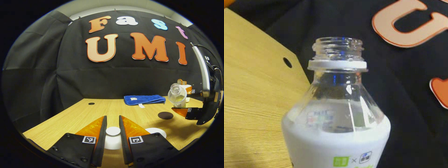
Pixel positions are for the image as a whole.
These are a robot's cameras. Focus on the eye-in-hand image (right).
[request] Find the depth of the spot at 260,119.
[reply] approximately 27 cm
[request] Find the depth of the spot at 351,142.
[reply] approximately 7 cm
[request] Find the depth of the spot at 277,152.
[reply] approximately 25 cm
